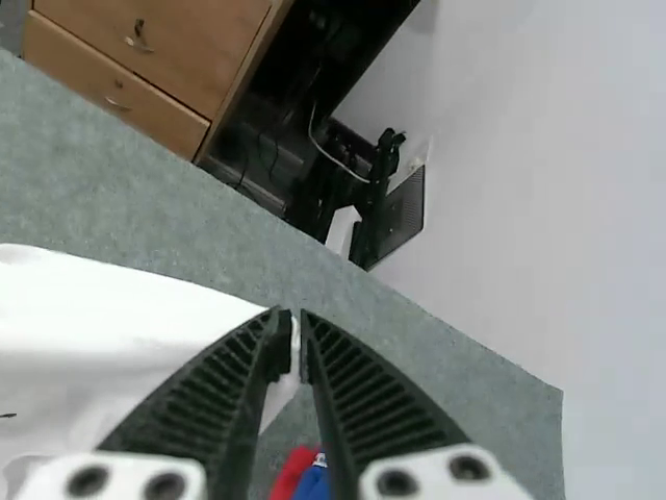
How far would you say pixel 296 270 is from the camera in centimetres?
52.9

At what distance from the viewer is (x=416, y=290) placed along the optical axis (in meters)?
1.205

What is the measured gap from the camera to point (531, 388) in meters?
0.650

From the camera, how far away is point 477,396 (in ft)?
1.923

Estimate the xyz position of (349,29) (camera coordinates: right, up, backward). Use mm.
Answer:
(65, 635, -1410)

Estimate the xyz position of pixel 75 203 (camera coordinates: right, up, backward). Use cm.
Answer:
(-22.9, 3.6, -43.1)

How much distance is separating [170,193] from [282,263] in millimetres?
139

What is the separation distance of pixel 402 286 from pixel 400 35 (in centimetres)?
78.0

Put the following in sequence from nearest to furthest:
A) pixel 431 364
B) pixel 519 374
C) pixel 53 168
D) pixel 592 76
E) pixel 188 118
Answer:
pixel 53 168 → pixel 431 364 → pixel 519 374 → pixel 592 76 → pixel 188 118

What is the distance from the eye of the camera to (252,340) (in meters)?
0.117

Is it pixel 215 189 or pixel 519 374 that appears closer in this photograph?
pixel 215 189

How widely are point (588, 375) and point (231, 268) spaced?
1.661ft

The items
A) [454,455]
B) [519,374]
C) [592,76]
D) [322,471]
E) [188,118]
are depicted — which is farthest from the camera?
[188,118]

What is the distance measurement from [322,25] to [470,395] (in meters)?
1.190

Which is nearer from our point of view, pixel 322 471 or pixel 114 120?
pixel 322 471

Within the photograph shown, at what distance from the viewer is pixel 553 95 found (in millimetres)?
1101

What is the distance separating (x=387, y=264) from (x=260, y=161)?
1.844ft

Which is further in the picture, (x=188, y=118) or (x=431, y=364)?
(x=188, y=118)

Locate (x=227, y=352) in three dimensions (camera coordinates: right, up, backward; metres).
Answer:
(-0.023, -0.025, -0.108)

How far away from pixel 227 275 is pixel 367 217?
4.044ft

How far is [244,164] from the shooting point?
1.571m

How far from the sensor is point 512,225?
983 mm

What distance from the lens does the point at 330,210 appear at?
1683 mm
